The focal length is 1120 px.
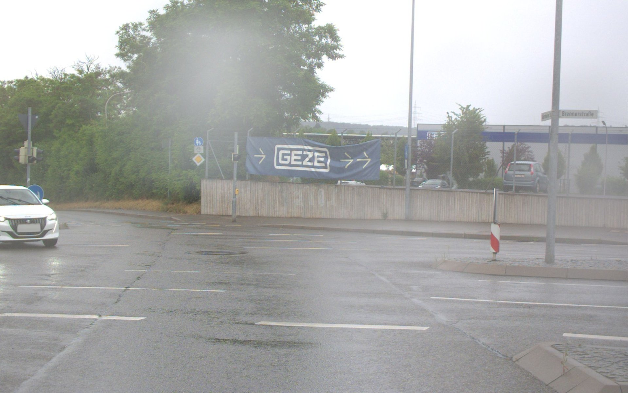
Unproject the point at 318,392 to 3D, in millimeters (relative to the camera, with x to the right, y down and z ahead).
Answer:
(46, 1416, 8015)

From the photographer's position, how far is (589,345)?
34.6 ft

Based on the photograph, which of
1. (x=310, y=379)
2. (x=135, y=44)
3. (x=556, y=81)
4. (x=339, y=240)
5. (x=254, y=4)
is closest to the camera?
(x=310, y=379)

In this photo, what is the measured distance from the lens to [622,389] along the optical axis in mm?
7569

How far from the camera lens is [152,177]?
65231 mm

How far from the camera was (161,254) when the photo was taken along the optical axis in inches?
894

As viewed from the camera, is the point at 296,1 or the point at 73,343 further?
the point at 296,1

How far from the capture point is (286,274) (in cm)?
1828

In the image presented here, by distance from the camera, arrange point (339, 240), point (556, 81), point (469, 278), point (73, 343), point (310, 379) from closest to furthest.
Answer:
point (310, 379) < point (73, 343) < point (469, 278) < point (556, 81) < point (339, 240)

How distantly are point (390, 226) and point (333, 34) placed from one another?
1670cm

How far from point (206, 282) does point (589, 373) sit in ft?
32.0

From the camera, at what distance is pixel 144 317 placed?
12.4m

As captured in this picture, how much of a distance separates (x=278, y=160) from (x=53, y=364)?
116 ft

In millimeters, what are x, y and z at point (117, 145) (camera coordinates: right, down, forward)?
(-12759, -3089, 73577)

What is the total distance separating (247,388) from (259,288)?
24.8 feet

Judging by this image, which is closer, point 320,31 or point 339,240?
point 339,240

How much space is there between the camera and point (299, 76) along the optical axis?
47.8m

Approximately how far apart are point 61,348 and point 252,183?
3534 cm

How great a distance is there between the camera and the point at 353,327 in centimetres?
1166

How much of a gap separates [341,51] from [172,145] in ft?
46.2

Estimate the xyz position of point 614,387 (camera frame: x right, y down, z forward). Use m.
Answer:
(2.06, 1.32, 7.63)

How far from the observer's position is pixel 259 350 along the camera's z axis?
9965mm

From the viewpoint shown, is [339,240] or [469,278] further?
[339,240]
